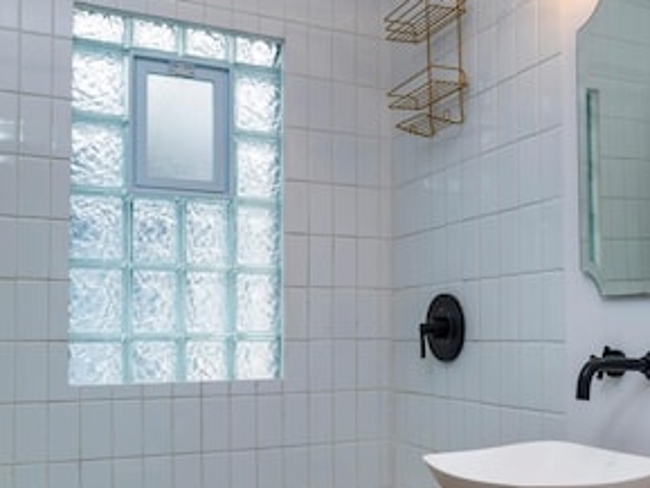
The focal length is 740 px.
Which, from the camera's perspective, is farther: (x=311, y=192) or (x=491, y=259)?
(x=311, y=192)

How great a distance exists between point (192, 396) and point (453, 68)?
122cm

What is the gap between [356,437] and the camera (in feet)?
7.71

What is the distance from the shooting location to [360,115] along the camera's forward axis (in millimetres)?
2460

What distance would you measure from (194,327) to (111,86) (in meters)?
0.74

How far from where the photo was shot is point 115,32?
2.24 meters

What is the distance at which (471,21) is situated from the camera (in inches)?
81.6

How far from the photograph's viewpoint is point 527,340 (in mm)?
1759

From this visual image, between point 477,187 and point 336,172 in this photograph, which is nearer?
point 477,187

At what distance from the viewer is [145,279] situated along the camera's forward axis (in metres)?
2.21

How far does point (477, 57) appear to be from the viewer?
203 centimetres

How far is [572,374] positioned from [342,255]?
97cm

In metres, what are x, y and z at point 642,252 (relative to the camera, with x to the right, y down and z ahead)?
(0.64, 0.02, 1.44)

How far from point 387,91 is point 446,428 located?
1.13 meters

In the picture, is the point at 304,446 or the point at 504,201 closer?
the point at 504,201

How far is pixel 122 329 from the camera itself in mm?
2172

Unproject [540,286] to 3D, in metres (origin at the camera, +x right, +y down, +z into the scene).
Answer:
(0.51, 0.10, 1.72)

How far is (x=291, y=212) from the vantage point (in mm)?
2332

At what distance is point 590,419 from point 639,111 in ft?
2.14

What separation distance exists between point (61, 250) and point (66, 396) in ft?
1.32

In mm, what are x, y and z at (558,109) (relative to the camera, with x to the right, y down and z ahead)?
(540, -308, 1693)
